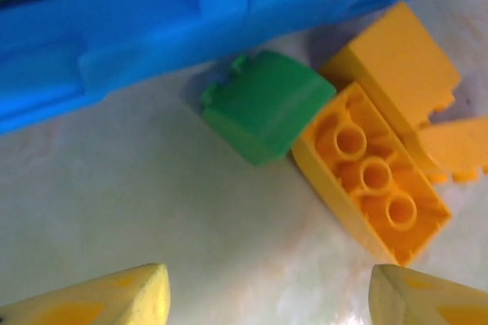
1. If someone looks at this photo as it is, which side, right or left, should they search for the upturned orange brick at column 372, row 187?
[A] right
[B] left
A
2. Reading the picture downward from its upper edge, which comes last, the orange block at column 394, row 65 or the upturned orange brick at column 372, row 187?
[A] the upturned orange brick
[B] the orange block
A
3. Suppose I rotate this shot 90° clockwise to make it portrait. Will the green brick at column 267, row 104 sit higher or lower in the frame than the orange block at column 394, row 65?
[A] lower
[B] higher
B
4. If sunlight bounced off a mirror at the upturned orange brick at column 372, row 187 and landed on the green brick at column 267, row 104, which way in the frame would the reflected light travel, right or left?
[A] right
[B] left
B
